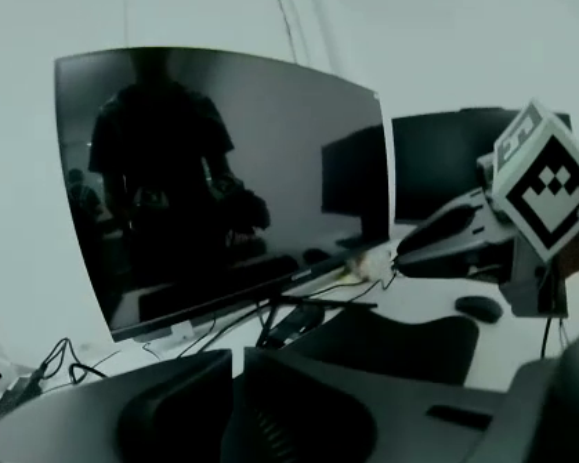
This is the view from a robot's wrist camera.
Guess how far the surface at 257,321 is from the lens.

~15.4 inches

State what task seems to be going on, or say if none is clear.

no clear task; grippers held over a desk

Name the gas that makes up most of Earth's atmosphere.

nitrogen

I'd like the distance from the camera to the surface at 94,324.

~11.4 inches

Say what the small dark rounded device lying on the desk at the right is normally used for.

moving a computer's cursor

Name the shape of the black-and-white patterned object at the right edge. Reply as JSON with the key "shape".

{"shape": "cube"}

